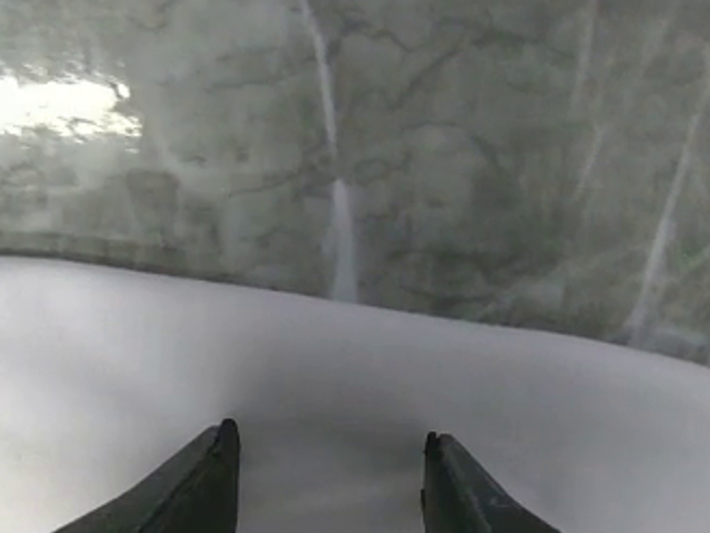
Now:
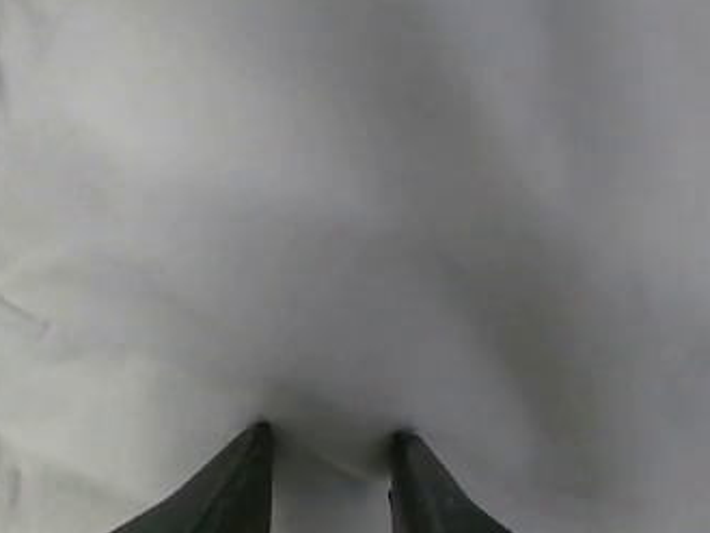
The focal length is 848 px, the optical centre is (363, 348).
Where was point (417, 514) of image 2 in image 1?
on the gripper
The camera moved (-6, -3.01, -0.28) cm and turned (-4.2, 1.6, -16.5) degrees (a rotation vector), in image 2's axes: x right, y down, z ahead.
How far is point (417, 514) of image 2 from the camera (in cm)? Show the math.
Match in image 1: it moves with the camera, so can't triangulate
Estimated depth ≈ 10.7 cm
